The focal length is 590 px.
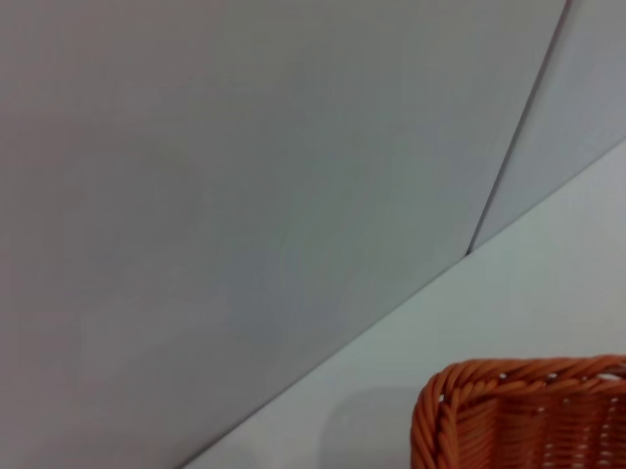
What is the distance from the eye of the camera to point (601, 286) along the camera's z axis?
42.3 centimetres

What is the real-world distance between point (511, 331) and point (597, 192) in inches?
6.71

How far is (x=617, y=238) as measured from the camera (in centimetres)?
45.7

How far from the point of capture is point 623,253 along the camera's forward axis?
448 mm

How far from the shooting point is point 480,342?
1.245ft

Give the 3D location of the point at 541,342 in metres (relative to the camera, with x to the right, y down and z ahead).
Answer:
(0.150, 0.068, 0.385)

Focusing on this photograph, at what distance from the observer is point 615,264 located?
44.0cm

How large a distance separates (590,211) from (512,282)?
0.365ft

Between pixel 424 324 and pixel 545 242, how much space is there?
0.12 metres

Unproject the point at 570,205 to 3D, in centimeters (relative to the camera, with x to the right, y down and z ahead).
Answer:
(20.7, -2.5, 47.2)

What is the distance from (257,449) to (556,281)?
236mm

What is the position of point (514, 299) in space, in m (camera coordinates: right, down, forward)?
(0.140, 0.042, 0.404)

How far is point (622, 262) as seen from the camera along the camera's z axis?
0.44 m

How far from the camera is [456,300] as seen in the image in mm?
401

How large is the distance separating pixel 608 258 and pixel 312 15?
35.2 cm

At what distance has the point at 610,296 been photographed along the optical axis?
418 mm

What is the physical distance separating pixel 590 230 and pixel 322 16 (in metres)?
0.35

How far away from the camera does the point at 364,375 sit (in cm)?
36.6
